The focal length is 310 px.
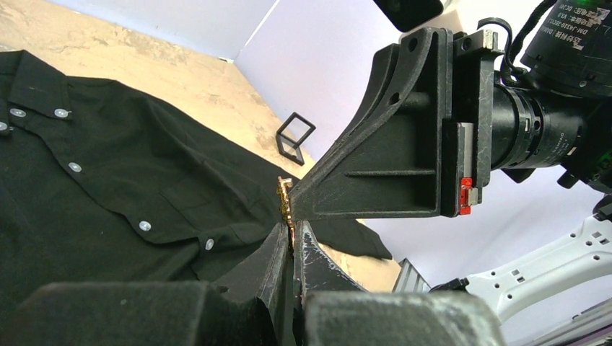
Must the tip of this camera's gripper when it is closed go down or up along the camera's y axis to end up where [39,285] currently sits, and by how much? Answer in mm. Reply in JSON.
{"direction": "down", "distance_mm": 53}

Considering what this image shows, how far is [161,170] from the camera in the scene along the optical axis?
0.389 metres

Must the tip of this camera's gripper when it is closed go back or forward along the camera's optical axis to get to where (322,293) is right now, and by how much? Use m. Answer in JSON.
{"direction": "back", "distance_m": 0.115}

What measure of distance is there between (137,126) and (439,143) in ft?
1.203

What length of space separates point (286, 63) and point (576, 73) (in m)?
0.734

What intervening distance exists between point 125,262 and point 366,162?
24.4cm

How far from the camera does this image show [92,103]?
0.385m

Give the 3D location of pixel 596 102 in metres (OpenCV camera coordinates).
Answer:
(0.190, -0.049, 0.204)

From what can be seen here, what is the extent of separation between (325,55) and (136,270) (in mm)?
671

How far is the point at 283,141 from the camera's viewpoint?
2.392ft

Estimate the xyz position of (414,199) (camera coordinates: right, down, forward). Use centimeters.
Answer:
(5.8, 1.3, 17.3)

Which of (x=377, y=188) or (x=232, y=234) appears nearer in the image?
(x=377, y=188)

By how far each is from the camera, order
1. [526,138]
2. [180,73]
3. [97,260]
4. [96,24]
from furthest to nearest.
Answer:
[180,73] → [96,24] → [97,260] → [526,138]

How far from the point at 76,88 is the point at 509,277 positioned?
0.611 meters

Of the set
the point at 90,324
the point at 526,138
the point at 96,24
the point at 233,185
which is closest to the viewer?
the point at 90,324

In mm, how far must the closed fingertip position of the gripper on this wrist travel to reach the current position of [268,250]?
45

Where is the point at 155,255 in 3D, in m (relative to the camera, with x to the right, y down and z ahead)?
(-0.151, 0.077, 0.300)

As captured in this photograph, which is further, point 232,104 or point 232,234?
point 232,104

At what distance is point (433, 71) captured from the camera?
162 millimetres

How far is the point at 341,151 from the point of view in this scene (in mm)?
160

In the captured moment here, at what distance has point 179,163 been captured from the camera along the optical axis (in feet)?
1.332

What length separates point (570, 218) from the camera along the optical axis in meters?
0.617

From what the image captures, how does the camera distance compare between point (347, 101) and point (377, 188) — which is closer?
point (377, 188)

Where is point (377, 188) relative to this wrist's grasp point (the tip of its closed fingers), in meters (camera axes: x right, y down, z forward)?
(0.044, -0.018, 0.019)

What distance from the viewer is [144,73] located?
20.48 inches

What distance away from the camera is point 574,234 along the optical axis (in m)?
0.397

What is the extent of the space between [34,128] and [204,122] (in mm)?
267
